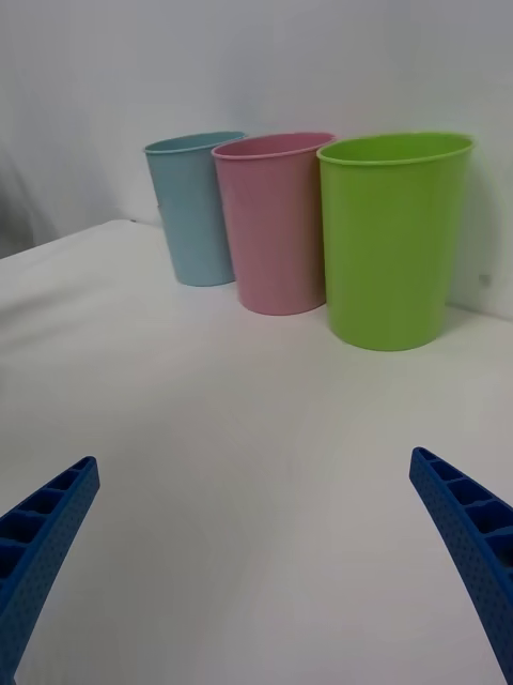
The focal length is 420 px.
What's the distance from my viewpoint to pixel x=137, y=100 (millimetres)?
871 millimetres
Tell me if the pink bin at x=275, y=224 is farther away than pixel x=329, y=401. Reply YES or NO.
YES
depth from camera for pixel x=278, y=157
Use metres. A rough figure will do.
0.49 metres
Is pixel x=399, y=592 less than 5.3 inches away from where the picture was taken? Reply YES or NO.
NO
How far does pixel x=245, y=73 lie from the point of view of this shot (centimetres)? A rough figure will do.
65 centimetres
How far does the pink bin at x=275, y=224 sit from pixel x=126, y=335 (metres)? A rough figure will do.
0.27 metres
